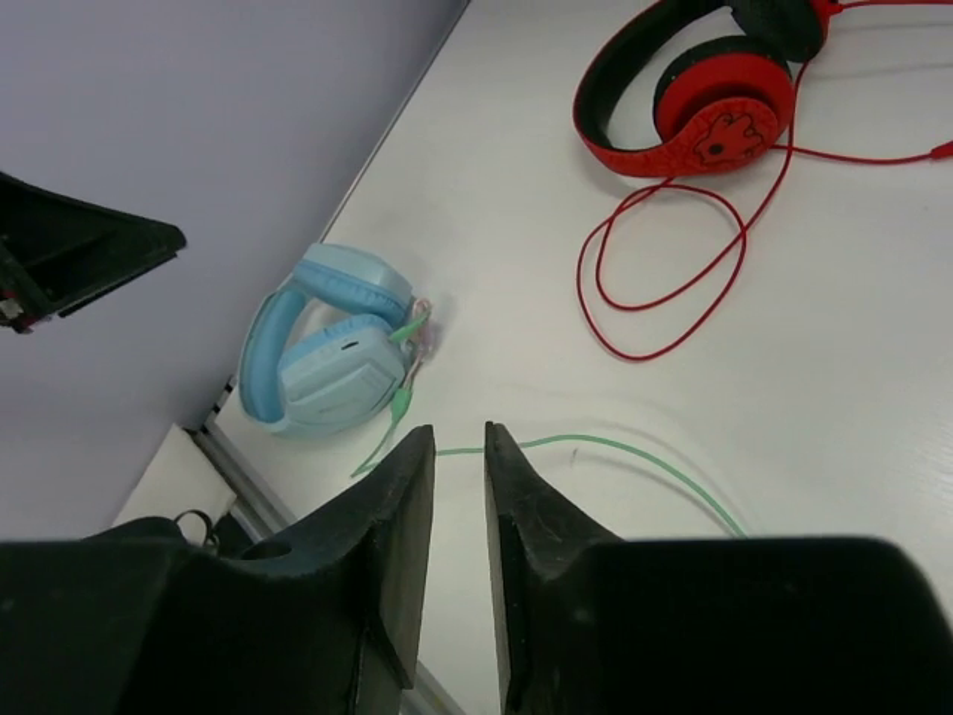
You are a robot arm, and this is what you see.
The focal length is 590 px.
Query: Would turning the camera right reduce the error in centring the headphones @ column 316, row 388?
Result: no
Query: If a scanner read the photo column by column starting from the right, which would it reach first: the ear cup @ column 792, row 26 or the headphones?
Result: the ear cup
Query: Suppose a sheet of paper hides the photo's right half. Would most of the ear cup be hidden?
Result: yes
